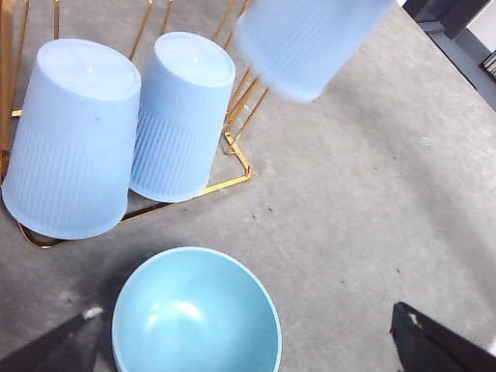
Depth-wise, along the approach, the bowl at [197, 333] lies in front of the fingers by 0.18 m.
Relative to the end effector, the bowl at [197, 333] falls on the left.
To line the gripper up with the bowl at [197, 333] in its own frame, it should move 0.04 m to the left and 0.14 m down.
